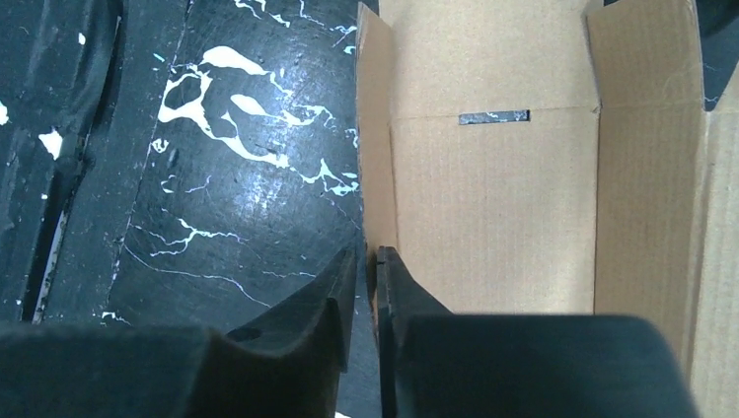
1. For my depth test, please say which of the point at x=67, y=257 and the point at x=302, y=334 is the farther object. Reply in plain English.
The point at x=67, y=257 sits farther back.
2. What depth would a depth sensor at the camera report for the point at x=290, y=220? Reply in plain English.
The depth is 191 mm.
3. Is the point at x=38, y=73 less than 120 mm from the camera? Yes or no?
No
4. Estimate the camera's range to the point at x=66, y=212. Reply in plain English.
About 200 mm from the camera.
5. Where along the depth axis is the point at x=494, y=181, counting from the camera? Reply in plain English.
The depth is 179 mm.
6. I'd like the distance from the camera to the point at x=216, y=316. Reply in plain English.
About 202 mm.
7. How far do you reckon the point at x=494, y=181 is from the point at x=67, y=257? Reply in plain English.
About 198 mm apart.
